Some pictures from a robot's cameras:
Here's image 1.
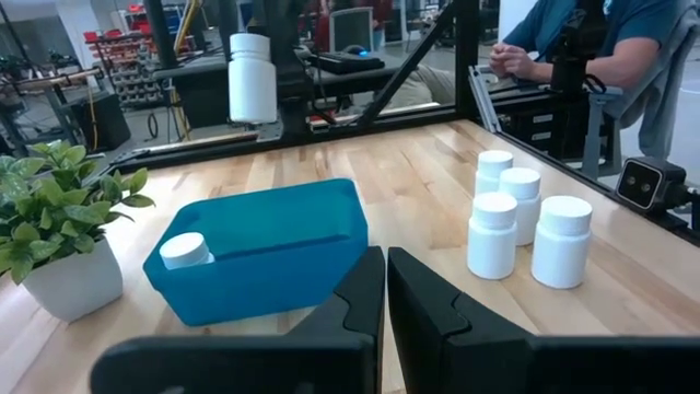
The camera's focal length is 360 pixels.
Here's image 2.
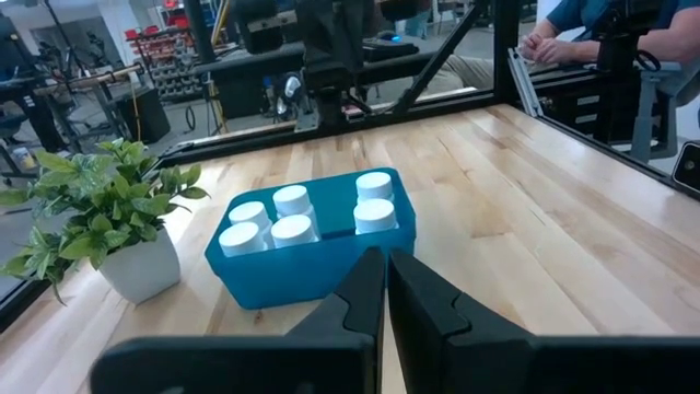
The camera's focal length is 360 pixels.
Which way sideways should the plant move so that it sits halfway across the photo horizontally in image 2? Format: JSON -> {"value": "right"}
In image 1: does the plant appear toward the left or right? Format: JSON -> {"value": "left"}
